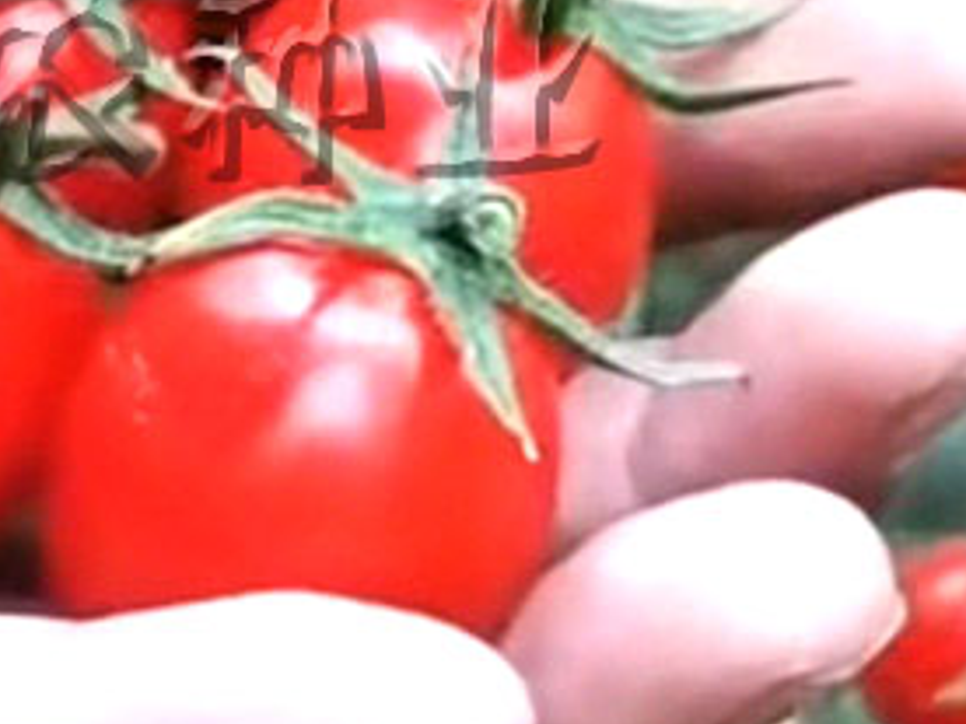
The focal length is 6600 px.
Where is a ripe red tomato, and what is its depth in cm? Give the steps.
Pixel: (295, 445)
Endpoints: (54, 435), (554, 463)
Size in the image = sqrt((554 - 54)**2 + (463 - 435)**2) = 501 px
Real size ~ 2.7 cm
Distance from the camera = focal length * real size / size in the image = 6600 * 2.7 / 501 = 35.6 cm
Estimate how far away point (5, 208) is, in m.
0.374
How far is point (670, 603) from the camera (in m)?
0.358
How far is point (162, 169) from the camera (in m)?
0.382
